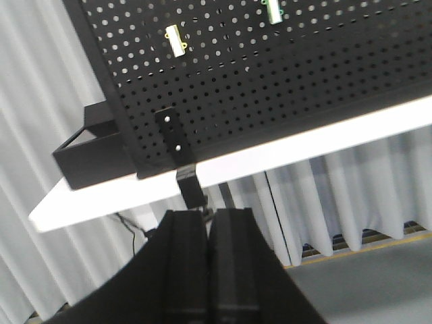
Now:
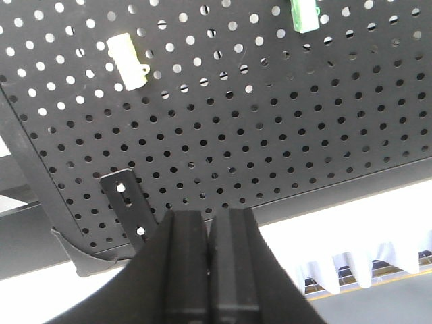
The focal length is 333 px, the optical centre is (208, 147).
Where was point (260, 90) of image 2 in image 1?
[251, 58]
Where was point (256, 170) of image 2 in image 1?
[249, 109]
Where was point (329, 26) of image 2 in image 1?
[289, 20]
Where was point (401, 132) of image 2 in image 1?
[336, 85]
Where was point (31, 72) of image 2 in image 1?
[120, 47]
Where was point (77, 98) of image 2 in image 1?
[145, 62]
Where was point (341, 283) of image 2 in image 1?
[334, 249]
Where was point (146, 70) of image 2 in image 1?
[185, 46]
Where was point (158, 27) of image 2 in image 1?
[193, 21]
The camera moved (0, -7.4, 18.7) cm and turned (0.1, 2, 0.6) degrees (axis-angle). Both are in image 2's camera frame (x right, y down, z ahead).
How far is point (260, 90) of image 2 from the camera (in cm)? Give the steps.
In image 1: (251, 58)
Lens distortion: small
Without the rotation = (251, 58) rotated by (-0.1, -2, -0.6) degrees = (238, 59)
Parallax in y = 59 − 90 = -31 px
Pixels from centre = 59 − 147 = -88 px
Depth = (focal length × move down − pixels from centre × move ahead) / parallax = (333 × (-7.4) − (-88) × 18.7) / (-31) = (-2464.2 − (-1645.6)) / (-31) = -818.6 / (-31) = 26.4 cm
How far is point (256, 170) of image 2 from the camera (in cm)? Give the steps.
In image 1: (249, 109)
Lens distortion: small
Without the rotation = (249, 109) rotated by (-0.1, -2, -0.6) degrees = (237, 109)
Parallax in y = 109 − 170 = -61 px
Pixels from centre = 109 − 147 = -38 px
Depth = (focal length × move down − pixels from centre × move ahead) / parallax = (333 × (-7.4) − (-38) × 18.7) / (-61) = (-2464.2 − (-710.6)) / (-61) = -1753.6 / (-61) = 28.7 cm
